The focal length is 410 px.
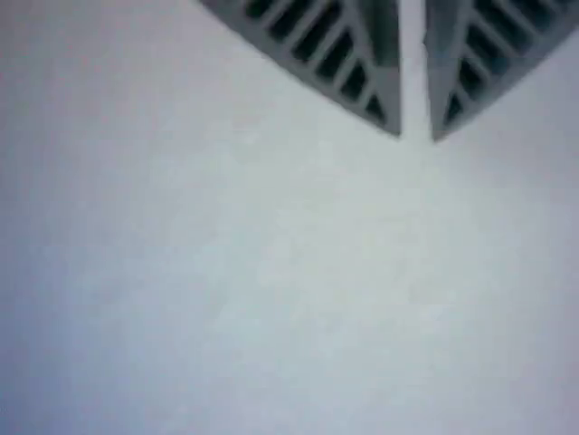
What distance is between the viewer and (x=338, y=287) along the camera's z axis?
176 mm

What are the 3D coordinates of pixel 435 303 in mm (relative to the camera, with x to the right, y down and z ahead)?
(61, 36, 171)

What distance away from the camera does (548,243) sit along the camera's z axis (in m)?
0.178

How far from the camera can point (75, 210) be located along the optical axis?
0.646 feet

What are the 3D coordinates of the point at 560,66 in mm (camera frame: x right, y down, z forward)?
(139, -77, 209)

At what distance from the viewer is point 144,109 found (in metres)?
0.218

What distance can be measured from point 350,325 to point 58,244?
0.453 ft

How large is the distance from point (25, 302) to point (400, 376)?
0.535 feet

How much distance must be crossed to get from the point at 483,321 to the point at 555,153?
0.089m

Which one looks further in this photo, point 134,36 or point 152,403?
point 134,36

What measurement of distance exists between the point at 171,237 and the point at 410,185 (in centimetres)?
11.4

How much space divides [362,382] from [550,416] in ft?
0.232

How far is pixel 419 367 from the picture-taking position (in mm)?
162

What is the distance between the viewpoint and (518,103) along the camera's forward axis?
204 mm

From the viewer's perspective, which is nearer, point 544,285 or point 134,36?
point 544,285

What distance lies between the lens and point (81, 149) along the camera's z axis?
210 mm

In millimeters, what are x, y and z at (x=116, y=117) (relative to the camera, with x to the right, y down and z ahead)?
(-91, -53, 217)

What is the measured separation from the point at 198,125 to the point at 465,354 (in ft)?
0.534

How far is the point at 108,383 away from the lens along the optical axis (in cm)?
16.6

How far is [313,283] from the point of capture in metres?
0.177
